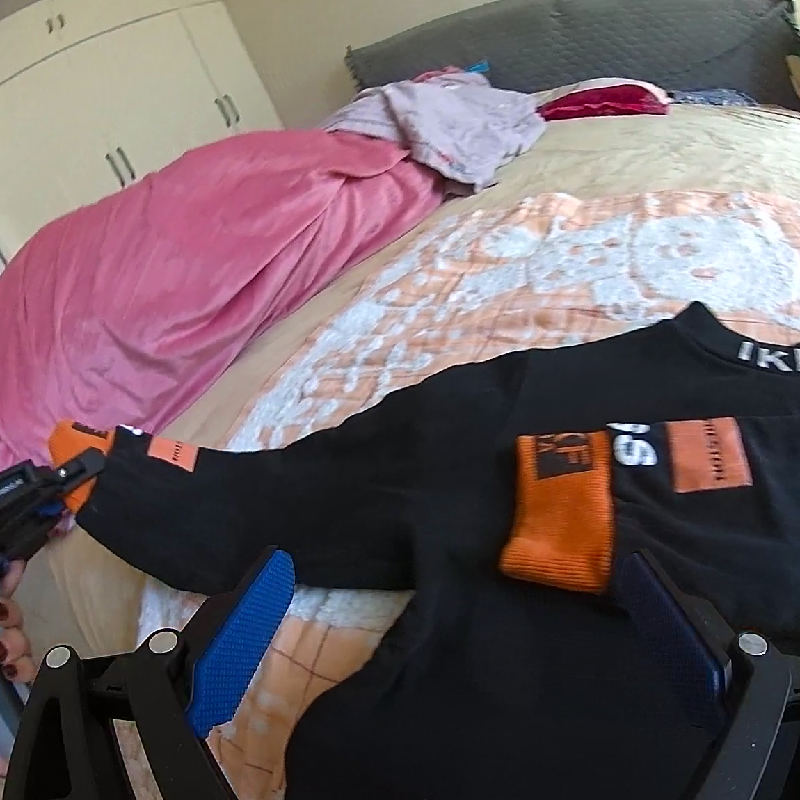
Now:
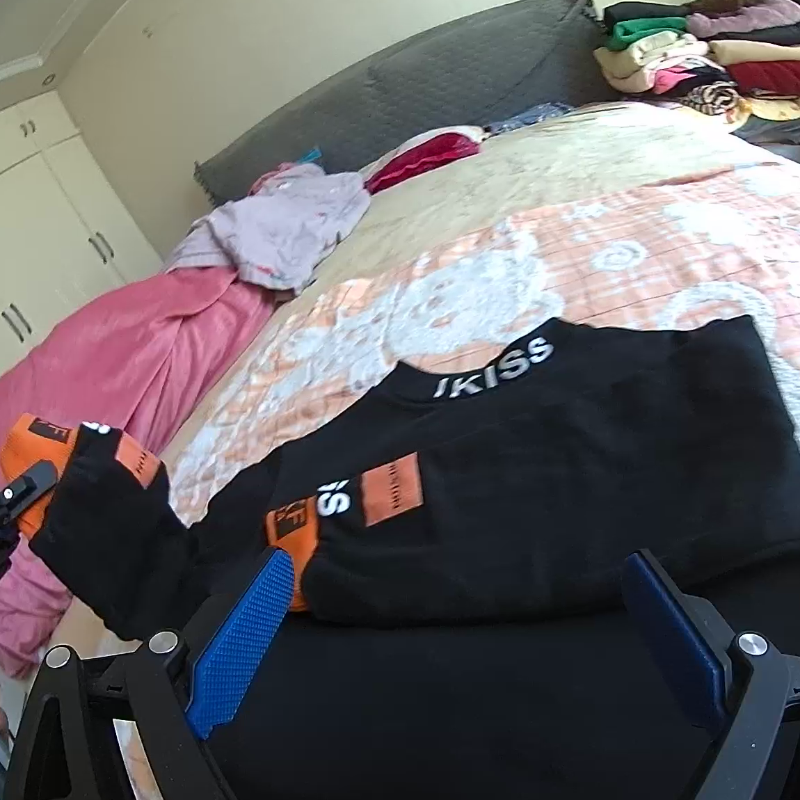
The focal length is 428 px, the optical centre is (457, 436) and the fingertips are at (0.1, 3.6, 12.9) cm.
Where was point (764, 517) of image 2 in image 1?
out of view
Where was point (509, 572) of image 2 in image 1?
out of view
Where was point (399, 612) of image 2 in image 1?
[752, 619]
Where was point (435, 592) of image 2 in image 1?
[784, 597]
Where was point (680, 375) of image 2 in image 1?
out of view
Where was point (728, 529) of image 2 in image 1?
out of view
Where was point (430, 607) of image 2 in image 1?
[786, 618]
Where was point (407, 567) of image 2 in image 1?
[758, 562]
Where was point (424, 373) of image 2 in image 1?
[721, 326]
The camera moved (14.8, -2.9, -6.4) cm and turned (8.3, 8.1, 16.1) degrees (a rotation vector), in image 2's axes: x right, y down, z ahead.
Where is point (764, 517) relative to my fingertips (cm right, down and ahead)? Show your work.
Match in image 1: out of view, so can't triangulate
Depth by eye ≈ 15.2 cm
Right of the camera ≈ 13.7 cm
Down from the camera ≈ 3.6 cm
From the fingertips = (right, down, depth) - fingertips = (13.7, 3.6, 15.2) - (0.1, 3.6, 12.9) = (13.6, 0.0, 2.3) cm
Would closing now pinch that exact spot? no
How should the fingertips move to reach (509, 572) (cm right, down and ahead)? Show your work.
Match in image 1: out of view, so can't triangulate
Depth by eye ≈ 19.6 cm
Right of the camera ≈ 2.5 cm
Down from the camera ≈ 6.5 cm
From the fingertips = (right, down, depth) - fingertips = (2.5, 6.5, 19.6) - (0.1, 3.6, 12.9) = (2.4, 2.9, 6.7) cm
Would closing now pinch that exact spot? no
